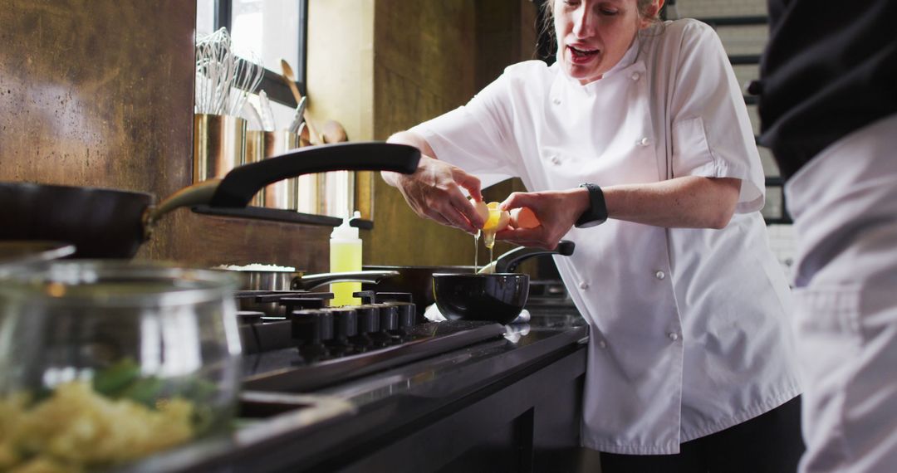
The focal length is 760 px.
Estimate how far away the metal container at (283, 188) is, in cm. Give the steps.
Edge pixels: (285, 130), (281, 209)
True size across the view ≈ 25.8 cm
Apparent size = sqrt((285 - 281)^2 + (209 - 130)^2) = 79 px
Depth = focal length * true size / apparent size = 760 * 25.8 / 79 = 248.2 cm
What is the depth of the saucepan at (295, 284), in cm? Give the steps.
Edge pixels: (215, 267), (395, 275)
True size across the view ≈ 35.1 cm
Apparent size = sqrt((395 - 215)^2 + (275 - 267)^2) = 180 px
Depth = focal length * true size / apparent size = 760 * 35.1 / 180 = 148.2 cm
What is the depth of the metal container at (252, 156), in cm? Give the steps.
Edge pixels: (256, 129), (254, 206)
True size across the view ≈ 23.4 cm
Apparent size = sqrt((256 - 254)^2 + (206 - 129)^2) = 77 px
Depth = focal length * true size / apparent size = 760 * 23.4 / 77 = 231.0 cm
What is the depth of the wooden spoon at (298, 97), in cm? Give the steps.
Edge pixels: (280, 61), (318, 144)
True size across the view ≈ 37.8 cm
Apparent size = sqrt((318 - 280)^2 + (144 - 61)^2) = 91 px
Depth = focal length * true size / apparent size = 760 * 37.8 / 91 = 315.7 cm
